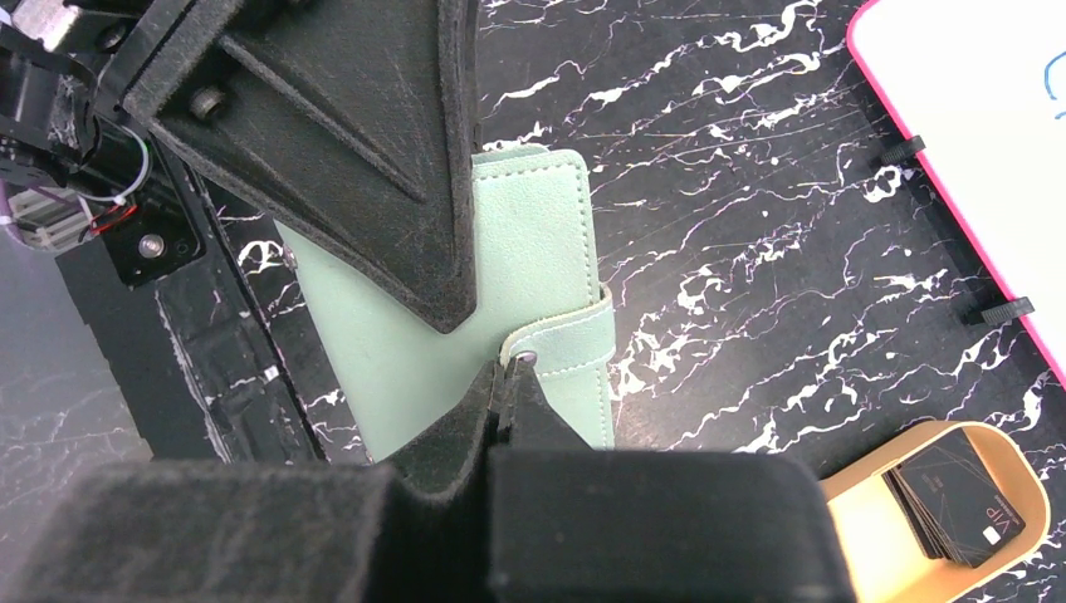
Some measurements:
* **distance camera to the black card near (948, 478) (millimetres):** 406
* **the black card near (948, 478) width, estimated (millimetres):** 53
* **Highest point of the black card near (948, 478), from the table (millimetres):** 30
